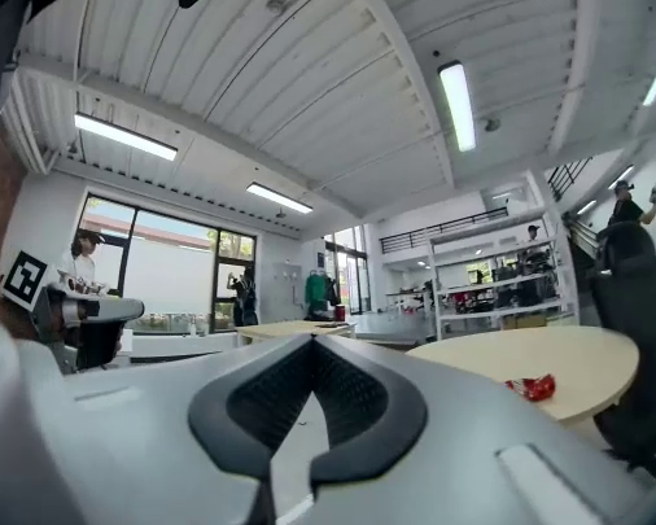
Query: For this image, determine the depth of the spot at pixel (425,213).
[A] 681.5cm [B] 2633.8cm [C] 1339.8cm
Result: A
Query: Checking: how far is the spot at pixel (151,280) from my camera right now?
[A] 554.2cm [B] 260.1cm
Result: B
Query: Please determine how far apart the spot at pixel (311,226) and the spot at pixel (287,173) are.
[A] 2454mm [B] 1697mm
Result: A
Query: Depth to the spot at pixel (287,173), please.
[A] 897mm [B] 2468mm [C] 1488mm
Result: B
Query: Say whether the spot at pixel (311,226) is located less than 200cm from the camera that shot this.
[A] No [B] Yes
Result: A
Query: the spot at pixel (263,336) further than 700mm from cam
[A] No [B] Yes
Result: B
